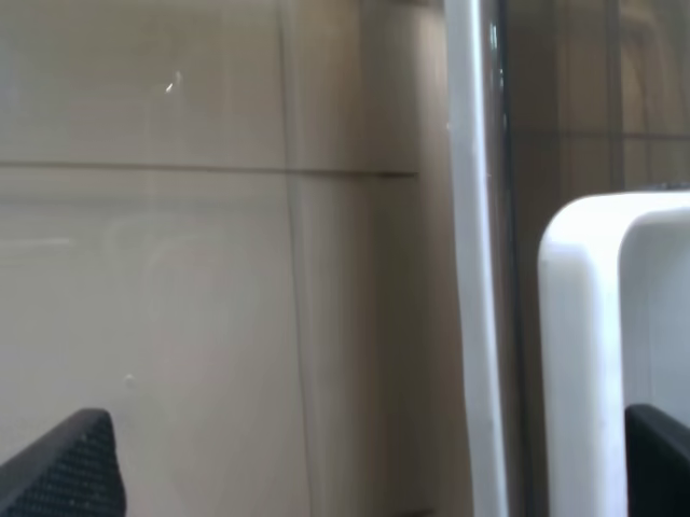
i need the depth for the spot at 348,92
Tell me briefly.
Roughly 25.7 centimetres from the viewpoint.
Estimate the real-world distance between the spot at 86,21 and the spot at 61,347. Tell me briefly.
roughly 10.3 centimetres
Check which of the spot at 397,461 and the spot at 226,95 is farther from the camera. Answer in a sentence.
I'd go with the spot at 397,461.
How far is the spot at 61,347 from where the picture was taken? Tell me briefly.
Roughly 20.7 centimetres from the viewpoint.
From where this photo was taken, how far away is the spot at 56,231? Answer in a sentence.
It's about 20.5 centimetres away.
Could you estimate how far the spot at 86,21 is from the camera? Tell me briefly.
20.9 centimetres from the camera.
